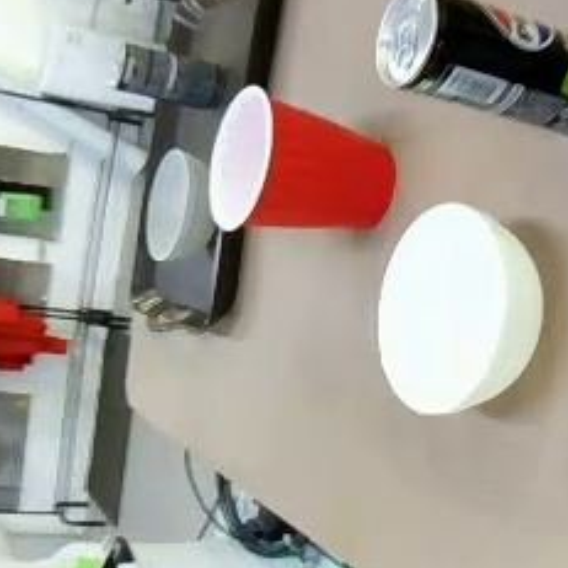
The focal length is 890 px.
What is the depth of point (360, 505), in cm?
61.3
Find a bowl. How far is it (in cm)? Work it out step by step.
Position in the image: (463, 308)
Endpoints: (461, 205), (461, 411)
Size in the image = 411 - 205 = 206 px
Actual size: about 10.8 cm
Depth = focal length * actual size / size in the image = 890 * 10.8 / 206 = 46.7 cm
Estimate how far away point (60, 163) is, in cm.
386.7
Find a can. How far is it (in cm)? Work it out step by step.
Position in the image: (490, 55)
Endpoints: (482, 109), (509, 14)
Size in the image = sqrt((509 - 482)^2 + (109 - 14)^2) = 99 px
Actual size: about 4.8 cm
Depth = focal length * actual size / size in the image = 890 * 4.8 / 99 = 43.2 cm
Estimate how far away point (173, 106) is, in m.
1.028
